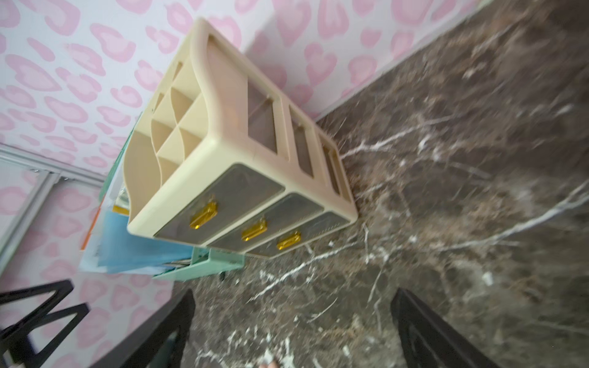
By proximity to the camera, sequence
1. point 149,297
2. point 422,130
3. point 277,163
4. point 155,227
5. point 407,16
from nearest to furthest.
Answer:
point 277,163 < point 155,227 < point 422,130 < point 407,16 < point 149,297

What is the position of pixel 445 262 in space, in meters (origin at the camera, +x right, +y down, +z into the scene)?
(0.182, 0.085, 0.244)

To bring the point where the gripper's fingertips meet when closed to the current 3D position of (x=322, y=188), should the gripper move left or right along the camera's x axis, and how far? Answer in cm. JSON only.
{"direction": "right", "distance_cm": 3.9}

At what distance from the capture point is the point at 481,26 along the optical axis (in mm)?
306

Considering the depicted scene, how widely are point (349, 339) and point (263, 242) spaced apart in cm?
17.6

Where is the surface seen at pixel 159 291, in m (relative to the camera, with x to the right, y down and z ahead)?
(-0.459, 0.344, 0.710)

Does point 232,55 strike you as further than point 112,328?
No

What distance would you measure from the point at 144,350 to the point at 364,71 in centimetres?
49.5

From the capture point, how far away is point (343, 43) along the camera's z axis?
0.39 meters

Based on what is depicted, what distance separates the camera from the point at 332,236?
0.36 meters

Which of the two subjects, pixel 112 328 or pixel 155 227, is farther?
pixel 112 328

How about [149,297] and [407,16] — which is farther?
[149,297]

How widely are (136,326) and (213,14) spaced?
815mm

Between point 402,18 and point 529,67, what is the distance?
0.20 metres

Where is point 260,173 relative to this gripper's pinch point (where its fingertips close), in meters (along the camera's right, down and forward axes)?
(-0.032, -0.061, 0.106)

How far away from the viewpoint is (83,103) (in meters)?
0.46

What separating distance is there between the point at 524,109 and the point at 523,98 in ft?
0.05

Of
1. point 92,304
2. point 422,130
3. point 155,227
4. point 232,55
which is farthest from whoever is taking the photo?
point 92,304

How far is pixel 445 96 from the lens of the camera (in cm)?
30.7

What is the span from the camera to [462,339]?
66 millimetres

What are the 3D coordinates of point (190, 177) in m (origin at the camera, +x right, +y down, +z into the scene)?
(-0.094, -0.007, 0.192)

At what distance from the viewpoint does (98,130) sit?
0.53 m

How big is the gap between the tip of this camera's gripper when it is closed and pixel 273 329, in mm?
342

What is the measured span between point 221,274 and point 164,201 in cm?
37.5

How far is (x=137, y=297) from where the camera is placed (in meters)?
0.66

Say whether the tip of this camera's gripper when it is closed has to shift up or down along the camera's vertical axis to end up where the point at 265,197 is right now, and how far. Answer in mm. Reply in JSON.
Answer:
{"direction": "up", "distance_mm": 37}

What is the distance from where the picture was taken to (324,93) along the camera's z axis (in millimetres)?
466
